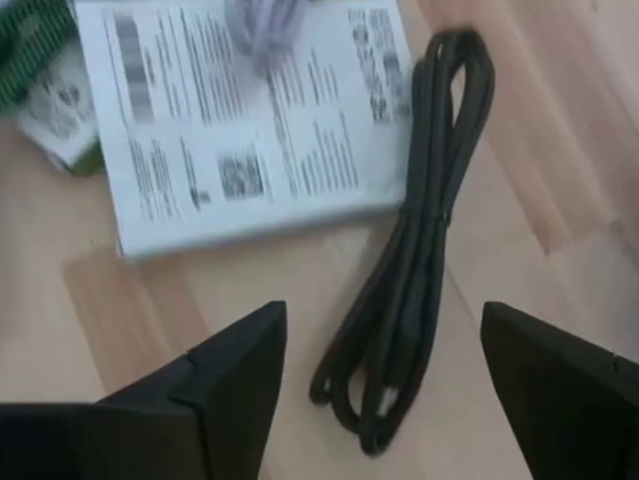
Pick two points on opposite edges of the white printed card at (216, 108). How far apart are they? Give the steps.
Actual span ≈ 11.2 cm
Opposite edges: (100, 130), (411, 74)
Span in the image = √((411 − 100)² + (130 − 74)²) = 316 px
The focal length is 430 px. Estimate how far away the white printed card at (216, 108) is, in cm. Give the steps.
Distance = focal length × actual span ÷ span in the image = 430 × 11.2 ÷ 316 = 15.2 cm
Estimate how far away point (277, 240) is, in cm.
16.5
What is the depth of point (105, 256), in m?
0.15
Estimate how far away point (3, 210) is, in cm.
15.0
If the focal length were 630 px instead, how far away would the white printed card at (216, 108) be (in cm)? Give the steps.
Distance = focal length × actual span ÷ span in the image = 630 × 11.2 ÷ 316 = 22.3 cm
